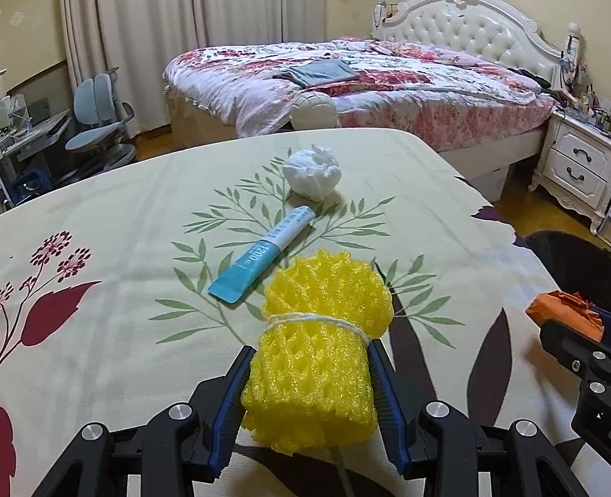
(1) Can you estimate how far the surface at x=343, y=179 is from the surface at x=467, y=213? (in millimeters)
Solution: 120 millimeters
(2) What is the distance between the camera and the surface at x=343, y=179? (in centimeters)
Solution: 29.1 centimeters
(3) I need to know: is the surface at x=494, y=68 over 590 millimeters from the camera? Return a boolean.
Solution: True
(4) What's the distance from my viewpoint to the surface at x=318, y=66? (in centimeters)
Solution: 71.4 centimeters
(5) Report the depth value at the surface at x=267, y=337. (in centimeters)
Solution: 10.0 centimeters
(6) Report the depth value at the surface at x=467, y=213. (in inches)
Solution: 9.8 inches
